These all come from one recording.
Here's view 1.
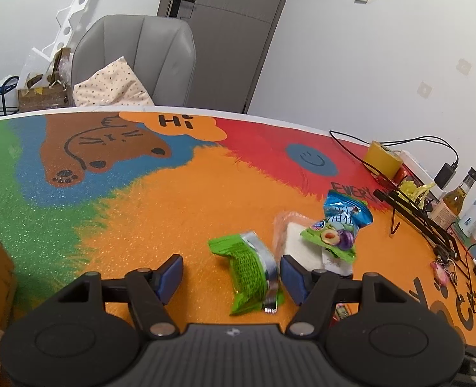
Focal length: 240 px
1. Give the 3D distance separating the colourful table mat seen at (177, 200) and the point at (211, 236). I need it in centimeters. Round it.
Approximately 5 cm.
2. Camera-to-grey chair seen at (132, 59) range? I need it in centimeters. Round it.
Approximately 76 cm.
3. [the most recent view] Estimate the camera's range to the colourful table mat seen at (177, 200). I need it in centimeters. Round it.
Approximately 22 cm.
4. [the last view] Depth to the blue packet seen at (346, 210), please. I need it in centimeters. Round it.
Approximately 17 cm.
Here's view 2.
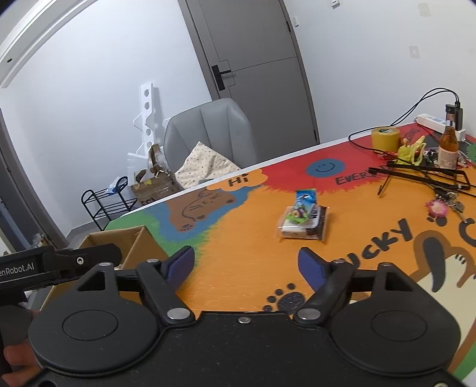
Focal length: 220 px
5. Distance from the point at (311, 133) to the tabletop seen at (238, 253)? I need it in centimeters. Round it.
Approximately 200 cm.
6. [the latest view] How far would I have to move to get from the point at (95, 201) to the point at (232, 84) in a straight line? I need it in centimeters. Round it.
Approximately 195 cm.
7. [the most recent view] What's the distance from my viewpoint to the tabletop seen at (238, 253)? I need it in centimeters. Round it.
Approximately 36 cm.
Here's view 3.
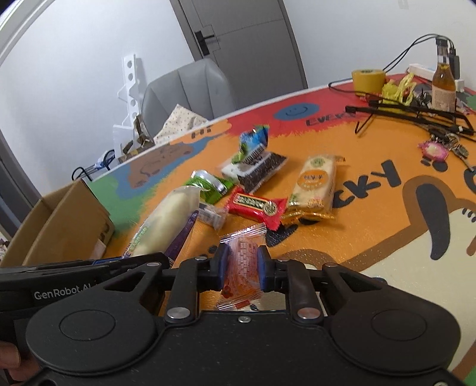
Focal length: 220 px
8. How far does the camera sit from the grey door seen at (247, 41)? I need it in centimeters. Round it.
Approximately 158 cm.
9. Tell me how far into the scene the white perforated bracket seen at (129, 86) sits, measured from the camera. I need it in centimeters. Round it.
Approximately 157 cm.
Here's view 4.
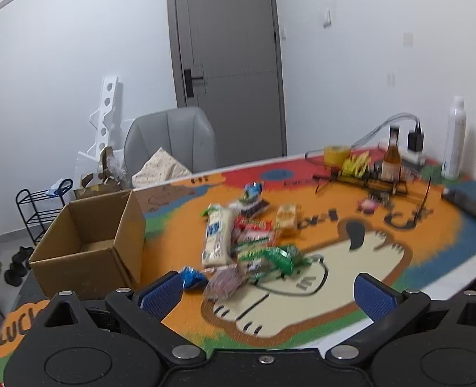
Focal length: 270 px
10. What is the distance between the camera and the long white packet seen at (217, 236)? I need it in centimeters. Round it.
Approximately 43 cm.
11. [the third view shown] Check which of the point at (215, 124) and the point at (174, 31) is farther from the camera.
The point at (174, 31).
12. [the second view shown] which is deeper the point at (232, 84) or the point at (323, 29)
The point at (232, 84).
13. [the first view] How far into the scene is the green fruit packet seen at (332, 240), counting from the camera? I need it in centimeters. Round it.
Approximately 16 cm.
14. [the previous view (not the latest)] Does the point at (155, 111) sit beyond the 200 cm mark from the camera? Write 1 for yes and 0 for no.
0
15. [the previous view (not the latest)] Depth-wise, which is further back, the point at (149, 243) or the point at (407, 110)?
The point at (407, 110).
